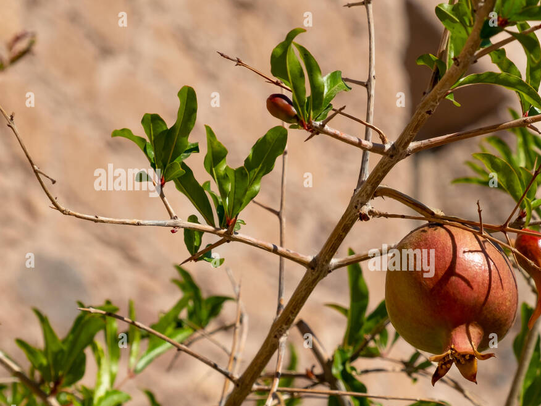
How wide does the hand have to open to take the ripe pomegranate at (450,296) in cm? Return JSON.
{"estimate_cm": 7.3}
What's the z-distance of the ripe pomegranate at (450,296) from the camera in cm? Return JSON.
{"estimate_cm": 55.5}
